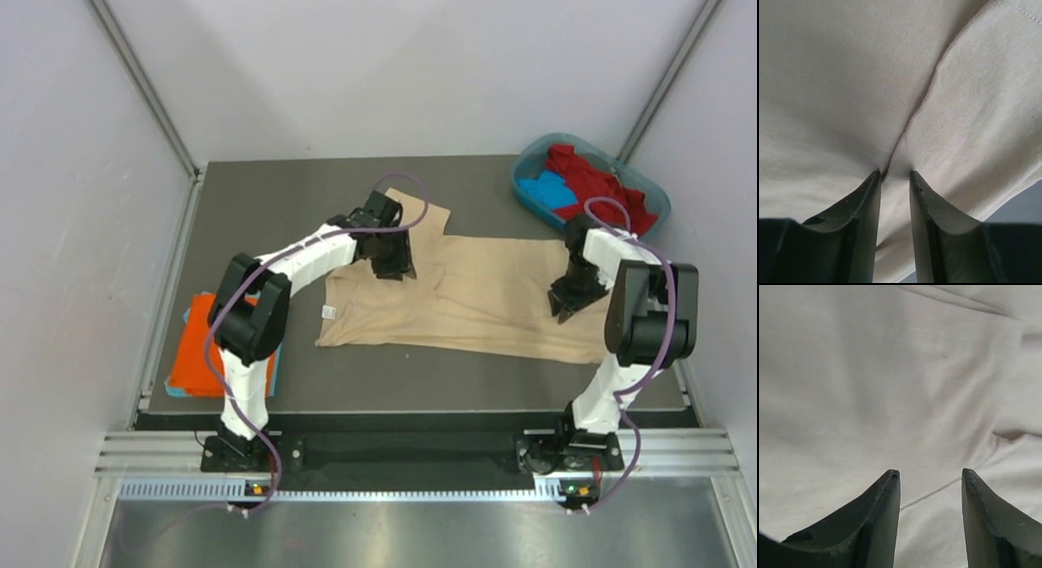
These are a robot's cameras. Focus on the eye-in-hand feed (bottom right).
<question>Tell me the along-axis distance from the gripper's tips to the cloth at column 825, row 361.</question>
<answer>0.044 m</answer>
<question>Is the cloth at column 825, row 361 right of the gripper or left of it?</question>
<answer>left</answer>
